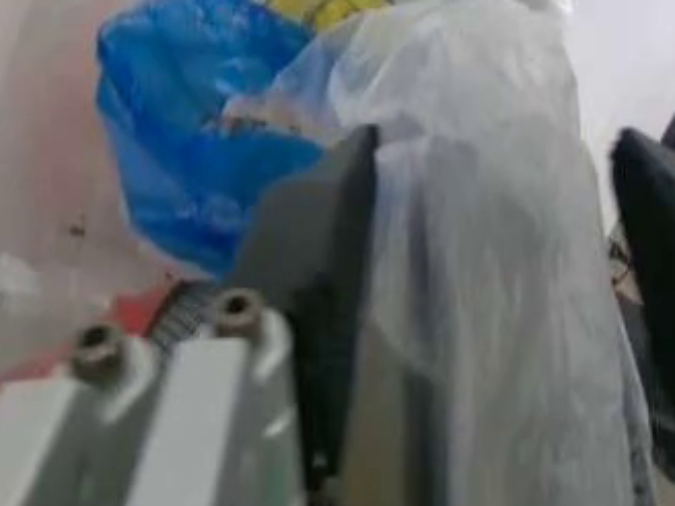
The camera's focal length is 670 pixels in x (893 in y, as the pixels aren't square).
Give the depth of the point at (641, 25) relative to the camera. Roughly is fine.
=> 650 mm
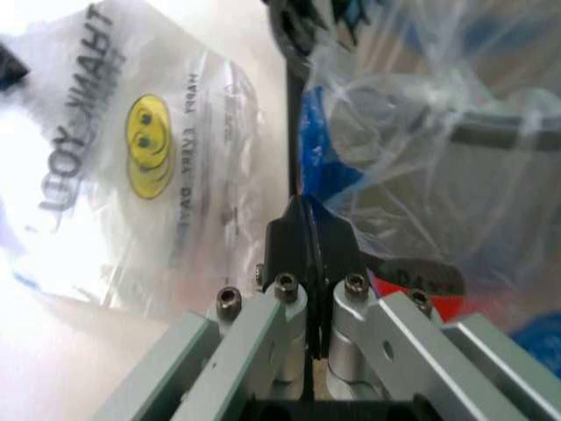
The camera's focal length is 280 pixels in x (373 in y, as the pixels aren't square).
Give the depth of the point at (132, 80) relative to the camera. Roughly is fine.
=> 415 mm
